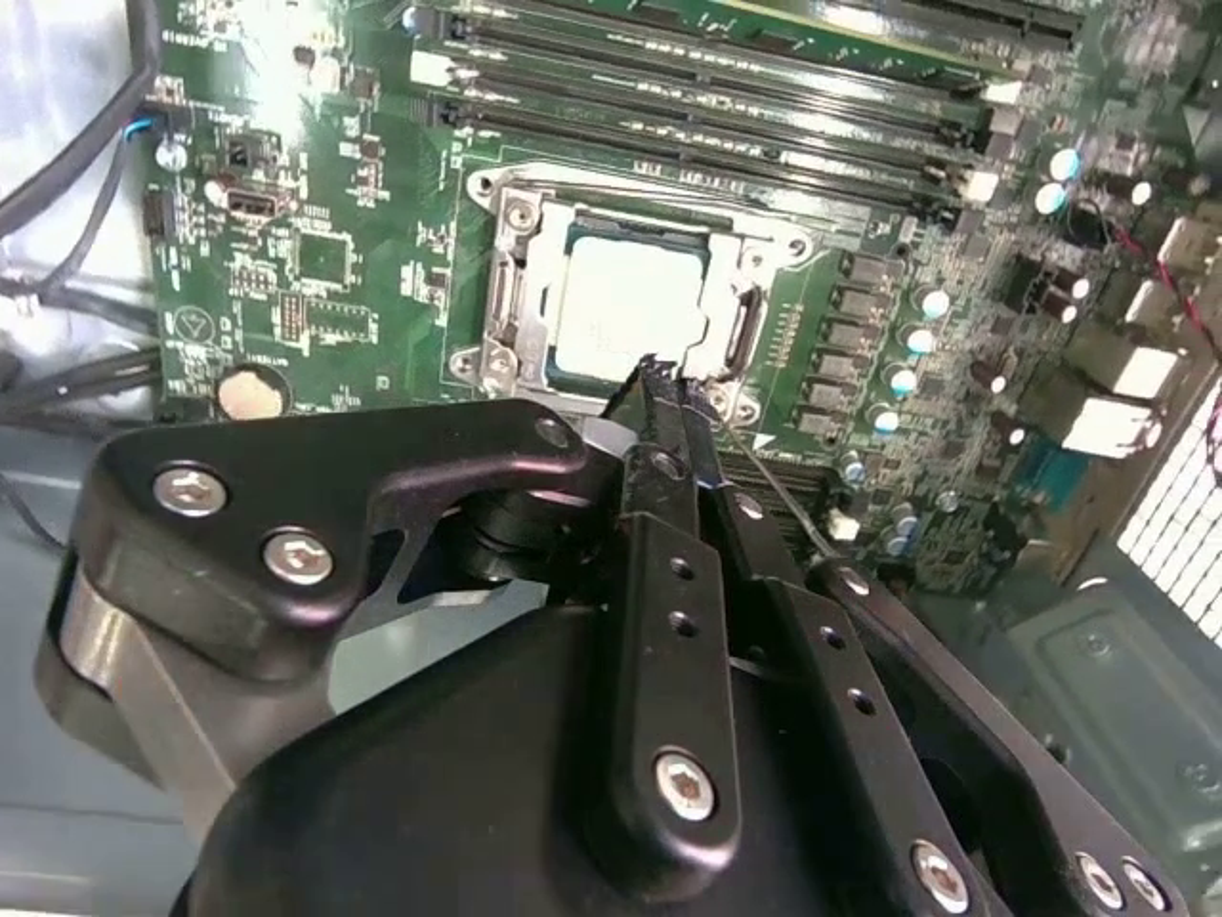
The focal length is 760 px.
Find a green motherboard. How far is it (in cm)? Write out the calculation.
Position in the image: (846, 209)
Endpoints: (159, 296), (1165, 296)
Size in the image = 1165 − 159 = 1006 px
Physical size ≈ 30.1 cm
Depth = focal length × physical size ÷ size in the image = 760 × 30.1 ÷ 1006 = 22.7 cm
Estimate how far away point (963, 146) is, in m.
0.20
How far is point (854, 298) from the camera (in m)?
0.23
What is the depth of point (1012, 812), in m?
0.09
